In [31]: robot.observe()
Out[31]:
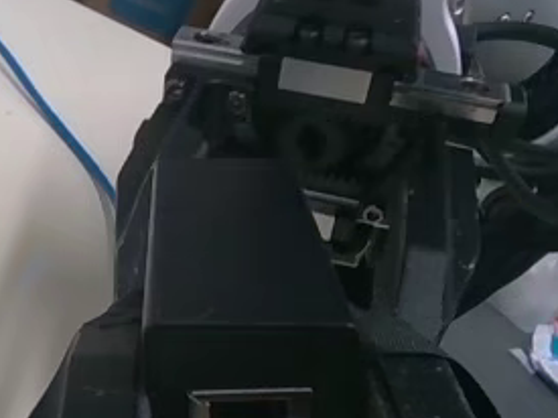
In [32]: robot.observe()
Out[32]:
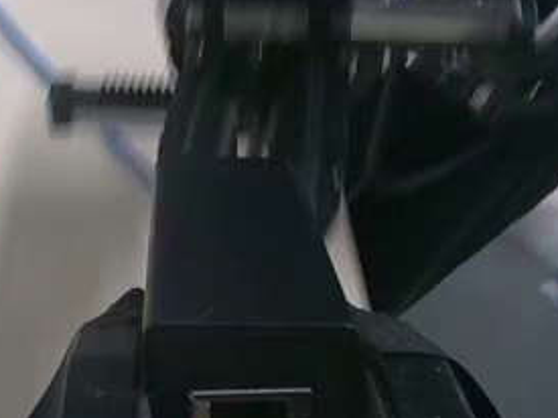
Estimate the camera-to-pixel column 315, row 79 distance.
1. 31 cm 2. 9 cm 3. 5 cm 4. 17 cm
4
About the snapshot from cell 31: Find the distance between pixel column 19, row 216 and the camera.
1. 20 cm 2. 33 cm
2
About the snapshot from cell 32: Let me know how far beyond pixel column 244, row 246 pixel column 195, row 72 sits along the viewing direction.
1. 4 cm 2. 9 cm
2
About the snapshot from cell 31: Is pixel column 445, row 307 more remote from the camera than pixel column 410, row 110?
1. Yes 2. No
2
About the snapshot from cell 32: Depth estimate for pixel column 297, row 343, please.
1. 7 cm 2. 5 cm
1
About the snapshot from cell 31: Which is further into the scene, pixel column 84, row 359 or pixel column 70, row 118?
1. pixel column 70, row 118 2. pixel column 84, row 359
1
